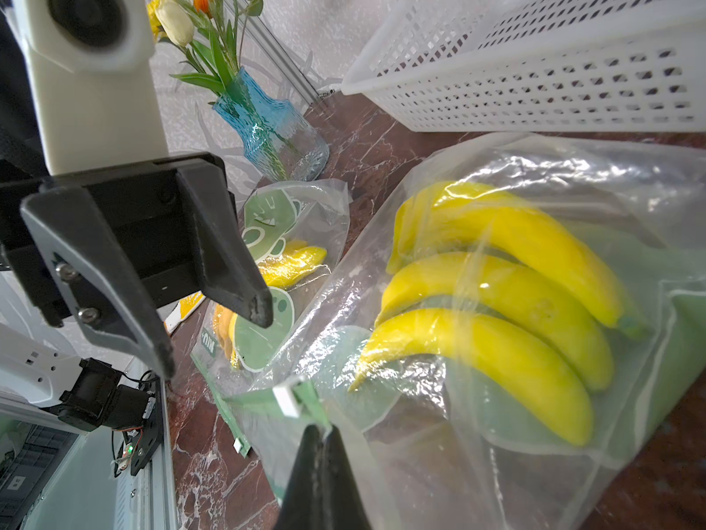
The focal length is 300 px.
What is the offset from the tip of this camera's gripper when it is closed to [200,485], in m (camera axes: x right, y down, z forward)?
(-0.167, 0.186, 0.229)

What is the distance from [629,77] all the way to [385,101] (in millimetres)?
218

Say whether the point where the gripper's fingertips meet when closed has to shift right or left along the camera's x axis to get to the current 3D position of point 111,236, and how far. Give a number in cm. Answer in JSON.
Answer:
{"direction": "left", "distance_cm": 7.8}

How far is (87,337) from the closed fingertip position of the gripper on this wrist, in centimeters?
11.4

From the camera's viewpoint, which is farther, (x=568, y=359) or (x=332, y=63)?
(x=332, y=63)

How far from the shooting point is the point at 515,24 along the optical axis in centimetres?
37.6

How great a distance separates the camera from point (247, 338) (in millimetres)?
389

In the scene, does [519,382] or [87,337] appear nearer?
[87,337]

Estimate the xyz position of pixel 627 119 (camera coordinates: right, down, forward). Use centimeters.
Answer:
(17.3, -8.7, 21.3)

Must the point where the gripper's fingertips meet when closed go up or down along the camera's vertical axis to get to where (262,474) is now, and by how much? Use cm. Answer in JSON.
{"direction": "down", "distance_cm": 13.7}

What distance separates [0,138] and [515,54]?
0.29m

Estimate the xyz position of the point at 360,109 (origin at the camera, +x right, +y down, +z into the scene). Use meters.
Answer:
(0.010, -0.274, 0.572)

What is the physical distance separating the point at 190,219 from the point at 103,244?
0.155ft

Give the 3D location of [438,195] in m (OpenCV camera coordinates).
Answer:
(0.057, -0.045, 0.216)

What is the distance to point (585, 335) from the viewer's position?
0.513ft

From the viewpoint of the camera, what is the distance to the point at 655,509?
0.14 metres

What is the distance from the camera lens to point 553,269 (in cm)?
16.5

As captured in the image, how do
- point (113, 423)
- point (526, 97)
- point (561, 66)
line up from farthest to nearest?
point (113, 423), point (526, 97), point (561, 66)

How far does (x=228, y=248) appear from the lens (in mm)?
116

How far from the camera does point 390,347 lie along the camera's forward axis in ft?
0.73

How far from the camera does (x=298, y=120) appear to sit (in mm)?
512

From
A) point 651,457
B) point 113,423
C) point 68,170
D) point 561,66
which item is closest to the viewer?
point 68,170

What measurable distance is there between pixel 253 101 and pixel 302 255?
0.925 ft

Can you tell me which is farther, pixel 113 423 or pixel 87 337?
pixel 113 423

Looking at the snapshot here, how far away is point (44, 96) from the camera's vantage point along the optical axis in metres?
0.10

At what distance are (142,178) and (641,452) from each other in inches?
10.08

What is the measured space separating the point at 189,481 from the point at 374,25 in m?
0.74
